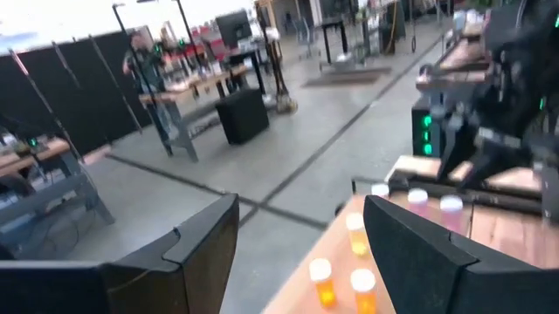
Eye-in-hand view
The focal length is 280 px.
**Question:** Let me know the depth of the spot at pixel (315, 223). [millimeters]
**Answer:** 2024 mm

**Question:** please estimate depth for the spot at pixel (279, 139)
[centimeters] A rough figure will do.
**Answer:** 352 cm

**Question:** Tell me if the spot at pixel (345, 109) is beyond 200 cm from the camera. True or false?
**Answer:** True

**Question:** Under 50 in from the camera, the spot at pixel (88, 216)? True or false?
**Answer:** False

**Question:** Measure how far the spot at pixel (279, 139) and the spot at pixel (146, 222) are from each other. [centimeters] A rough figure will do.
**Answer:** 175 cm

